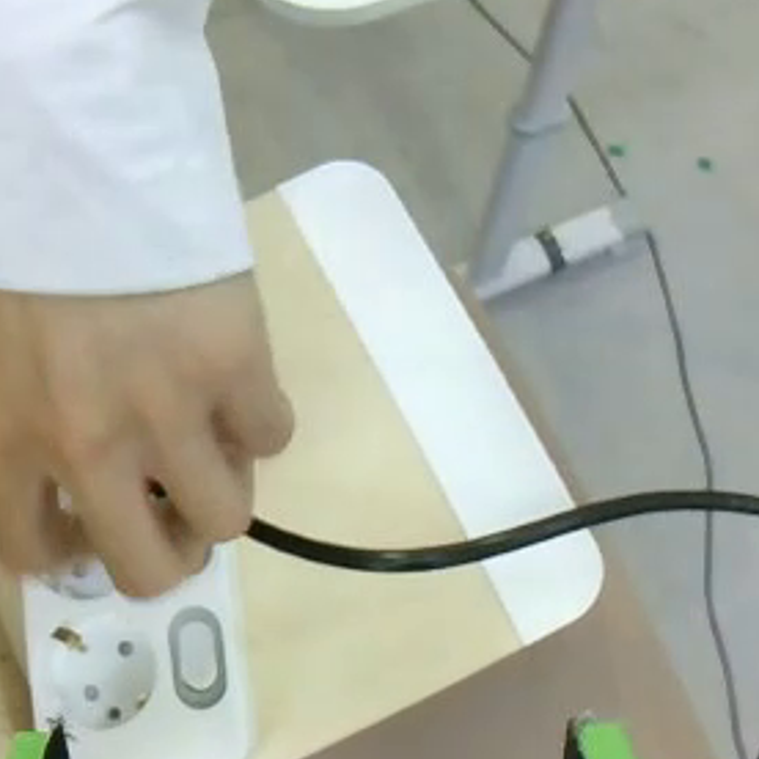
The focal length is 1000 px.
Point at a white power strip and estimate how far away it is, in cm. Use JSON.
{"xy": [141, 683], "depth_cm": 31.1}
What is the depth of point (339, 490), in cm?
35.5
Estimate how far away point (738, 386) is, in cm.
131.8
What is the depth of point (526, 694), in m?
0.389
